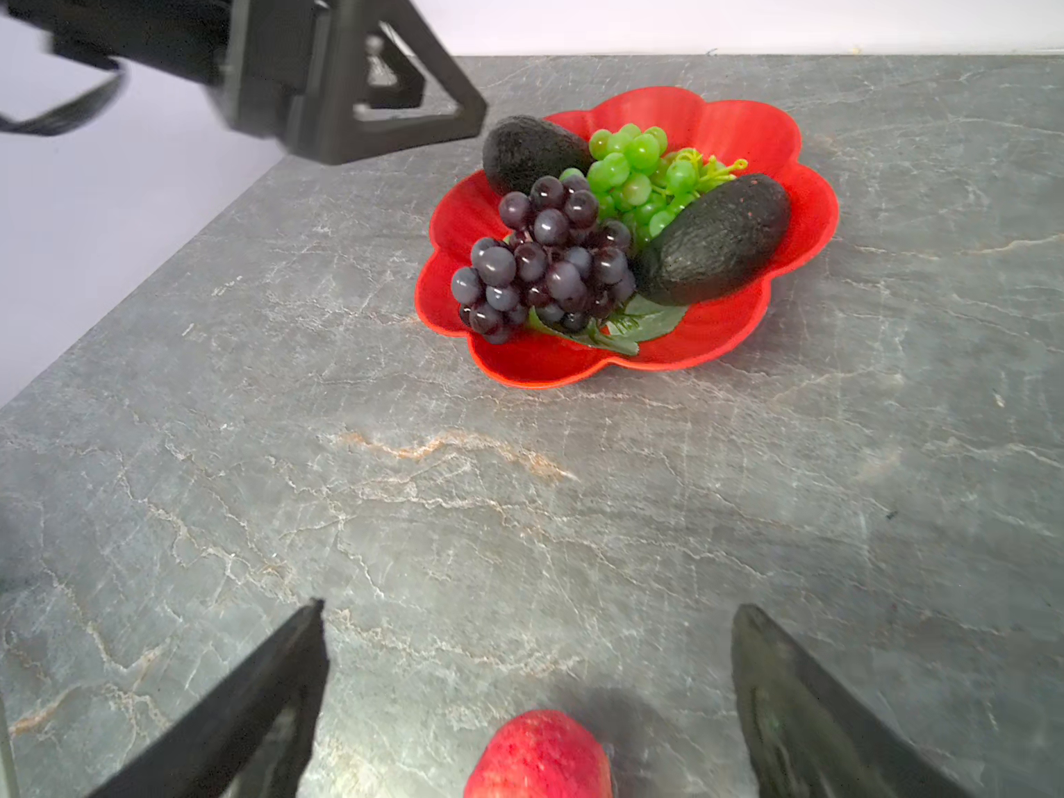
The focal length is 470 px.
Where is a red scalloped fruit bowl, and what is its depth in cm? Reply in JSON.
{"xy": [749, 130], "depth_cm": 30.3}
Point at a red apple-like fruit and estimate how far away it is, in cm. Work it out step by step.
Position in the image: (544, 758)
Endpoints: (483, 754), (604, 754)
Size in pixels = 604 − 483 = 121 px
Physical size ≈ 4.3 cm
Depth = focal length × physical size / size in pixels = 470 × 4.3 / 121 = 16.7 cm
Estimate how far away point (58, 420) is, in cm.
44.9
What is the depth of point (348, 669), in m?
0.237
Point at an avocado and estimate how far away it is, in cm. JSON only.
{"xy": [711, 252], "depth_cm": 25.1}
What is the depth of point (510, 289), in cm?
23.6
